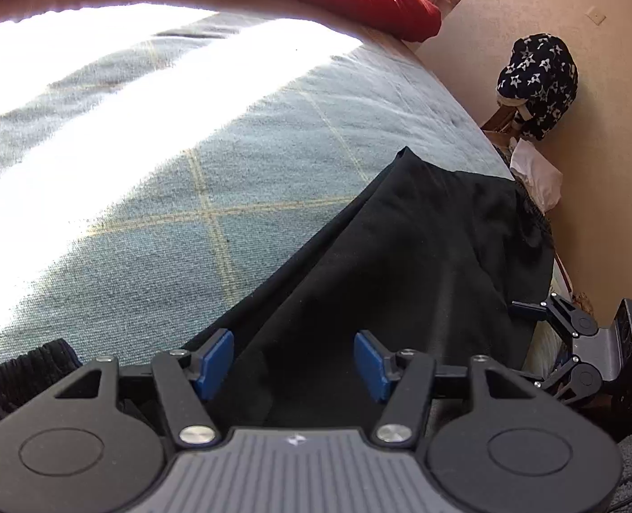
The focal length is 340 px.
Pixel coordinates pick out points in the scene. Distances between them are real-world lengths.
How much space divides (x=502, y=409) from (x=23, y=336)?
0.200 m

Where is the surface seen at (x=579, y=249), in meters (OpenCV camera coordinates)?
(1.268, -0.037, 1.239)

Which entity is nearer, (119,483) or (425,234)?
(119,483)

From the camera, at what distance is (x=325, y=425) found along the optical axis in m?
0.176

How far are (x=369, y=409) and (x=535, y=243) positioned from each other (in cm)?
41.6

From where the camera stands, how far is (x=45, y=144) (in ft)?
0.553

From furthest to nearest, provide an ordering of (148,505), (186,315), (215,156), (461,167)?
1. (461,167)
2. (215,156)
3. (186,315)
4. (148,505)

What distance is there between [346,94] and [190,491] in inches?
17.07

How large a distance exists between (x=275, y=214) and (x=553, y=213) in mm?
1589

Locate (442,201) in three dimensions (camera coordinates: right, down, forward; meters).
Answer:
(0.142, -0.061, 0.353)

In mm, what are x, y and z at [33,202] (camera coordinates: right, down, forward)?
(-172, -34, 149)

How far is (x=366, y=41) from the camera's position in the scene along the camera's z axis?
23.55 inches

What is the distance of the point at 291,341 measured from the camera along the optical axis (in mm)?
187

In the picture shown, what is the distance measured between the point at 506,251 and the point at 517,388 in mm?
387

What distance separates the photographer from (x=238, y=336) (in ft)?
0.561

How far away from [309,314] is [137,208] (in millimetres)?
126

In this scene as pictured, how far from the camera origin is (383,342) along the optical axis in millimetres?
227

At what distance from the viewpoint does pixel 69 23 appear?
232 mm

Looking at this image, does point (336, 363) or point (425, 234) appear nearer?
point (336, 363)

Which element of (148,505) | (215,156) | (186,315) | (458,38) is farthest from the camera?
(458,38)

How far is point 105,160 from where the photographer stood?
0.189 meters

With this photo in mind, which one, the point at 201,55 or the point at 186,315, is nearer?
the point at 186,315

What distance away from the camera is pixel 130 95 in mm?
228
